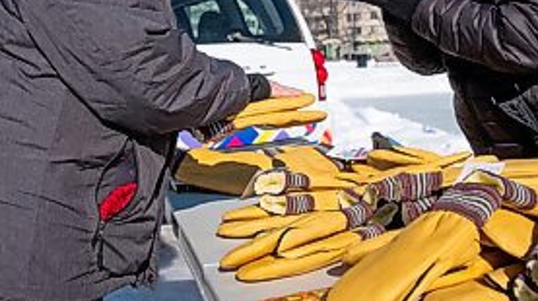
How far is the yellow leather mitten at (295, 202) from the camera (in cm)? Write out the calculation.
Edge pixels: (258, 205), (340, 199)
True span ≈ 21.8 cm
Span in the image = √((340 - 258)² + (205 - 199)²) = 82 px
Focal length ≈ 750 px
Depth = focal length · true span / span in the image = 750 · 21.8 / 82 = 199.4 cm
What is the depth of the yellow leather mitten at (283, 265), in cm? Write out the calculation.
Edge pixels: (234, 275), (341, 257)
True span ≈ 23.0 cm
Span in the image = √((341 - 234)² + (275 - 257)²) = 109 px
Depth = focal length · true span / span in the image = 750 · 23.0 / 109 = 158.3 cm
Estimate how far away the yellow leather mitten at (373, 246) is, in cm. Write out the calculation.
Edge pixels: (343, 263), (399, 229)
True span ≈ 13.2 cm
Span in the image = √((399 - 343)² + (263 - 229)²) = 66 px
Depth = focal length · true span / span in the image = 750 · 13.2 / 66 = 150.0 cm
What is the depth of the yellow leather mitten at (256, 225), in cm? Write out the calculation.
Edge pixels: (216, 230), (306, 218)
True span ≈ 23.5 cm
Span in the image = √((306 - 216)² + (230 - 218)²) = 91 px
Depth = focal length · true span / span in the image = 750 · 23.5 / 91 = 193.7 cm
